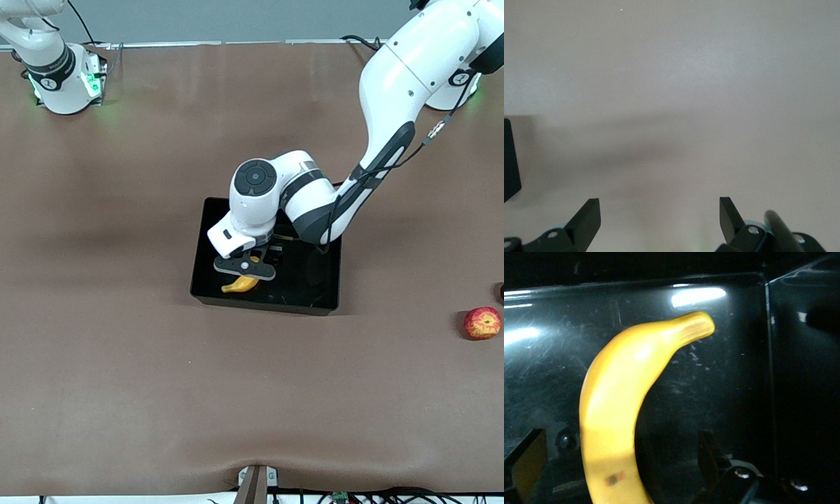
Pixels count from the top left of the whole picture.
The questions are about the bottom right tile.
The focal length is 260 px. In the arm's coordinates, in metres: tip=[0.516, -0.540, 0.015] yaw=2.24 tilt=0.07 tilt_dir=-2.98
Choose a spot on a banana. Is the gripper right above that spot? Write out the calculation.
Banana: at (617, 412)
Spot straight below the gripper: (622, 444)
Offset right in the picture ≈ -0.002 m
Offset up in the picture ≈ 0.025 m
Picture right, in the arm's axes = (cos(yaw), sin(yaw)) = (cos(2.24), sin(2.24)) = (-0.620, 0.784)
Picture up, in the arm's axes = (-sin(yaw), cos(yaw)) = (-0.784, -0.620)
Move = offset right * picture right + offset up * picture up = -0.002 * (-0.620, 0.784) + 0.025 * (-0.784, -0.620) = (-0.018, -0.017) m
Goal = tip + move = (0.516, -0.540) + (-0.018, -0.017) = (0.498, -0.557) m
Length of the move = sqrt((-0.018)^2 + (-0.017)^2) = 0.025 m
Lined up (within 0.02 m)? 0.025 >= 0.02, so no
